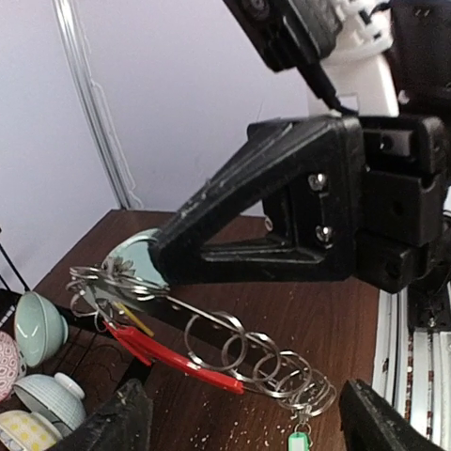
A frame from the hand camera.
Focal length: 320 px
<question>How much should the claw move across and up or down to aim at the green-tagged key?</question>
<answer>right by 5.9 cm, down by 25.4 cm</answer>
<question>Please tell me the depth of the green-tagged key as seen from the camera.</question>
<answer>30.7 cm</answer>
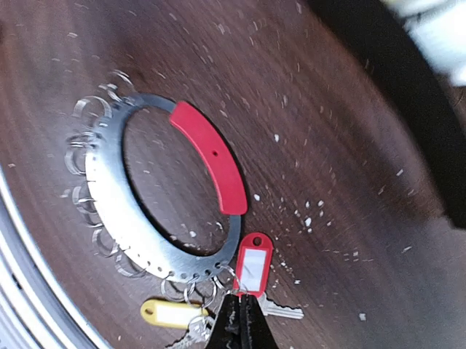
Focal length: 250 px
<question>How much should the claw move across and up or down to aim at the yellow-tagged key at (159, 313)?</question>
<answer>left by 5.6 cm, down by 6.2 cm</answer>
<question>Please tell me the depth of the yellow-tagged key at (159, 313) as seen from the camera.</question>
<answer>14.8 cm</answer>
